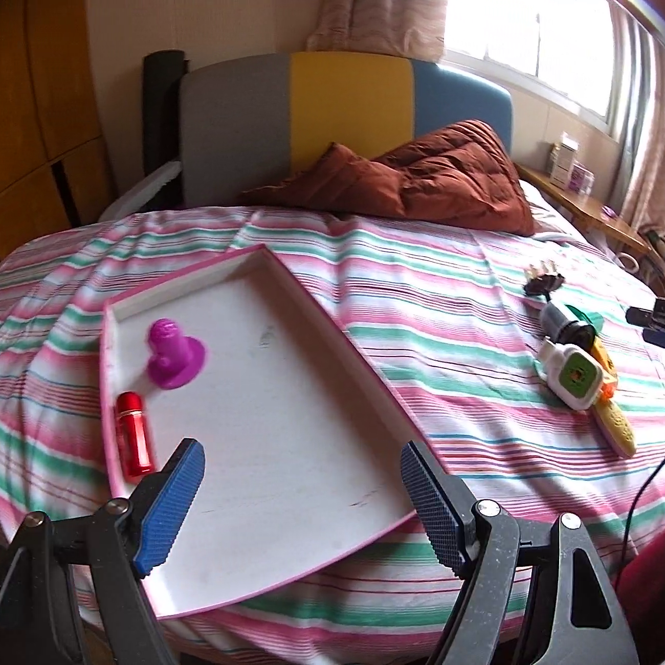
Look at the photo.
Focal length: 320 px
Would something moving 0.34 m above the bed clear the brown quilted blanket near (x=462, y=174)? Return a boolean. True
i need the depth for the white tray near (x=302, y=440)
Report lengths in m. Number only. 0.209
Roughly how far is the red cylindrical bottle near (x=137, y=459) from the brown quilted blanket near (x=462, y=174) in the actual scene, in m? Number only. 0.607
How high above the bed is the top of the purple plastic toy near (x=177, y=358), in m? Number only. 0.046
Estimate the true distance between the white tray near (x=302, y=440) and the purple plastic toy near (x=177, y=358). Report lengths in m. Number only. 0.119
